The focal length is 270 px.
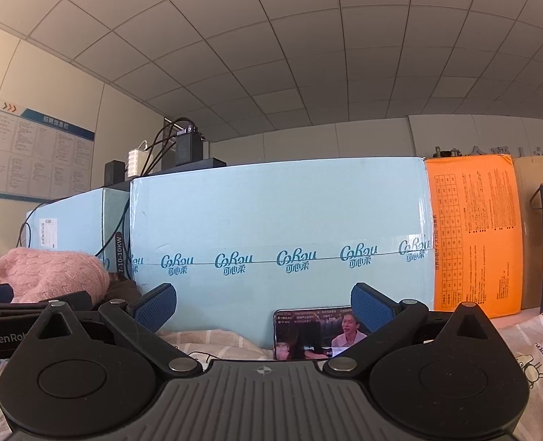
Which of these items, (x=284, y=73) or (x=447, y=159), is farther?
(x=284, y=73)

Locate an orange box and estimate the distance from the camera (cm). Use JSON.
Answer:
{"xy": [475, 236], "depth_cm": 36.4}

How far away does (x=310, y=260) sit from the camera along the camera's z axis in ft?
1.193

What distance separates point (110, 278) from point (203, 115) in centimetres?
354.0

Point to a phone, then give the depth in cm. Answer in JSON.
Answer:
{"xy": [313, 333], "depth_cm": 33.5}

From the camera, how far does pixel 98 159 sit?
2291 millimetres

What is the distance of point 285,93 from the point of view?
121.75 inches

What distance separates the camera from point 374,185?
0.365 metres

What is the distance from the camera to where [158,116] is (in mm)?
3252

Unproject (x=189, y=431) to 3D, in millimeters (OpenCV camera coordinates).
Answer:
(-14, 38, 36)

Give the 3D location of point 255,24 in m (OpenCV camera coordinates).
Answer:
(-0.119, -1.647, 1.855)

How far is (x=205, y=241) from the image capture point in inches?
14.92

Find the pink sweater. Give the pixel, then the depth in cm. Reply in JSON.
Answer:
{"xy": [49, 273], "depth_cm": 25.3}

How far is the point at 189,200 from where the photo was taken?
0.387 m

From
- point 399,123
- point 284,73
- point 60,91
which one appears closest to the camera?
point 60,91

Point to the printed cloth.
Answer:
(533,346)

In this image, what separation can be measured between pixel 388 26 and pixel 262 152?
282.9cm

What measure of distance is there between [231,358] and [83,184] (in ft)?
8.298

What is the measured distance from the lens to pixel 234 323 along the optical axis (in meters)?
0.363

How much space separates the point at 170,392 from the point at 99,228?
0.476 meters

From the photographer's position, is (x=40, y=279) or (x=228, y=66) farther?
(x=228, y=66)
